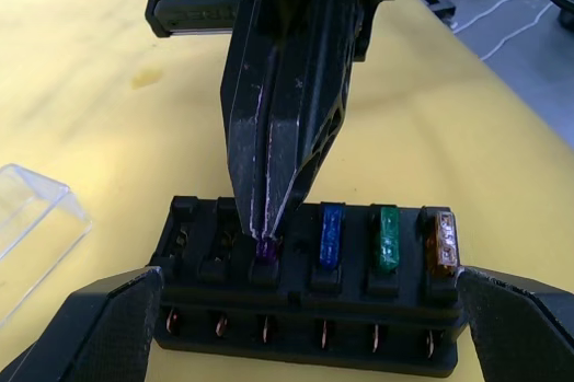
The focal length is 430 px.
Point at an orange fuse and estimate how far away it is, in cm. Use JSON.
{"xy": [439, 239], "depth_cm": 12.4}
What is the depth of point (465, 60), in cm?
23.8
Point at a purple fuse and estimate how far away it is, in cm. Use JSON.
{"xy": [264, 249], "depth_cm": 12.6}
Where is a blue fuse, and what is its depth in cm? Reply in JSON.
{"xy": [331, 234], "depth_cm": 12.8}
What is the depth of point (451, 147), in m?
0.196
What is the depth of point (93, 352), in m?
0.067
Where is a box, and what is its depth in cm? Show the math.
Location: (311, 312)
Edges: (304, 363), (311, 204)
Span in the image = √((311 - 304)² + (363 - 204)²) = 159 px
Real span ≈ 5.1 cm
Depth = focal length × real span / span in the image = 430 × 5.1 / 159 = 13.8 cm
